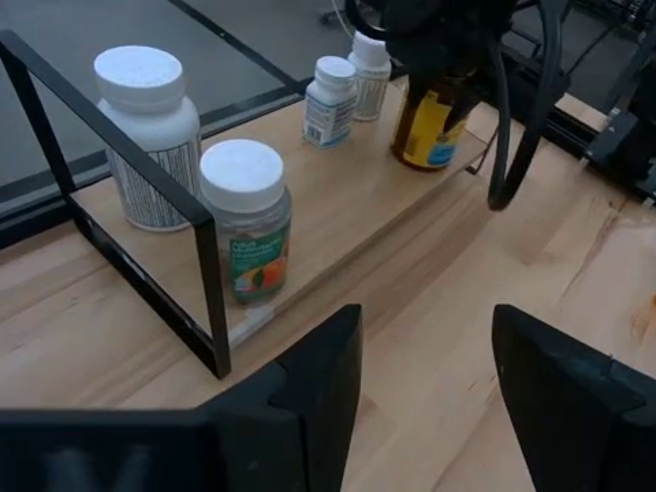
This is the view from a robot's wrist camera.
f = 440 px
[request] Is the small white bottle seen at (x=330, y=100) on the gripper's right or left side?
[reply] left
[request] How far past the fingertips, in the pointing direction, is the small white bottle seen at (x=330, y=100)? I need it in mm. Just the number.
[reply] 369
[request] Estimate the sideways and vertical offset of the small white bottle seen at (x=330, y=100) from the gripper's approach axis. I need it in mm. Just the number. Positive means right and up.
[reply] [-73, 46]
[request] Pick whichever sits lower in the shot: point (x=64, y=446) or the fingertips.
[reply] point (x=64, y=446)
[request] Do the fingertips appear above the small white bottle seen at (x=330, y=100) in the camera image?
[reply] no
